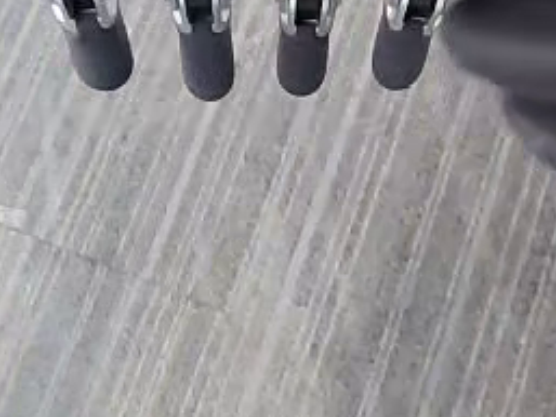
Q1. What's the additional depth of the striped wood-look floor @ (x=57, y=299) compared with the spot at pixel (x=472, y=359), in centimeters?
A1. How much farther the striped wood-look floor @ (x=57, y=299) is than the spot at pixel (x=472, y=359) from the camera: 14.2 cm.

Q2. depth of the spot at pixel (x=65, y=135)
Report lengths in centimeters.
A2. Along the camera's viewing axis, the spot at pixel (x=65, y=135) is 65.5 cm out.

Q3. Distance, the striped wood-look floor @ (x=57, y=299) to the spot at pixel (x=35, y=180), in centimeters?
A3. The vector from the striped wood-look floor @ (x=57, y=299) to the spot at pixel (x=35, y=180) has a length of 11.8 cm.

